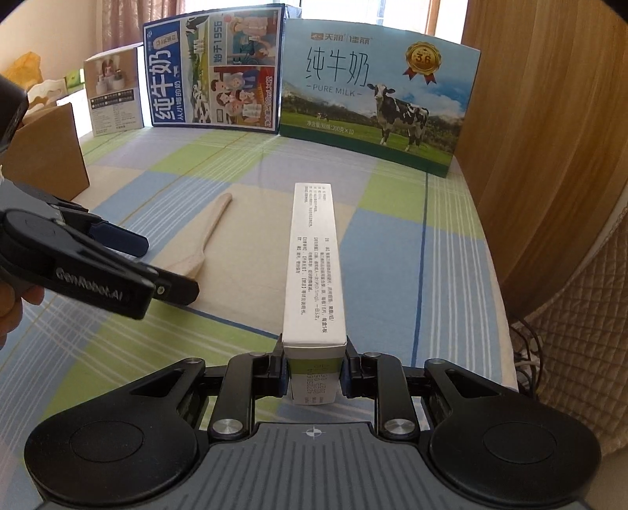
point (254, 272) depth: 0.230 meters
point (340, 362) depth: 0.104 meters
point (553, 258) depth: 0.564 meters
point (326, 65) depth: 0.343 meters
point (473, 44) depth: 0.335 meters
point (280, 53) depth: 0.350 meters
